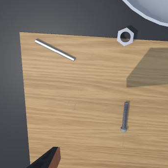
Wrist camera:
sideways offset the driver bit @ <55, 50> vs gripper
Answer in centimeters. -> 8.8 centimeters to the left
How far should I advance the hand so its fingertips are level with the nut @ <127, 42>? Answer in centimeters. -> ~11.5 centimeters
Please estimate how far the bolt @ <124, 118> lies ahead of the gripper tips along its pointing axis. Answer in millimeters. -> ~122 millimeters
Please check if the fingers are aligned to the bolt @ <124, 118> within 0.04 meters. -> yes
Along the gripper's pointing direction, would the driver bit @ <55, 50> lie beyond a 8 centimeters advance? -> yes
